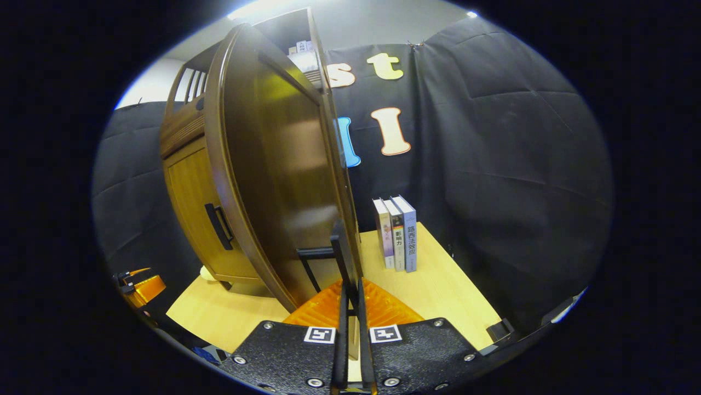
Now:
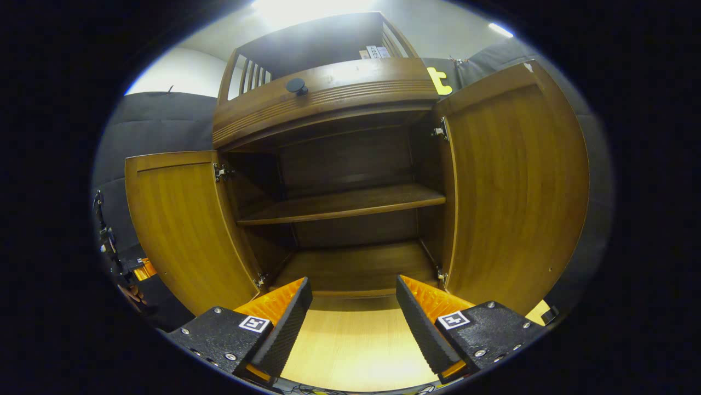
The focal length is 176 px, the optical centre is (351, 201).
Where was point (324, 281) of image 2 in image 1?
hidden
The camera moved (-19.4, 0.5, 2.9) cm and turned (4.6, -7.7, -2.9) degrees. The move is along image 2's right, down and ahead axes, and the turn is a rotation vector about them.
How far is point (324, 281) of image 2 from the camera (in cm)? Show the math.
Match in image 1: hidden, so can't triangulate
Depth by eye: about 52.6 cm
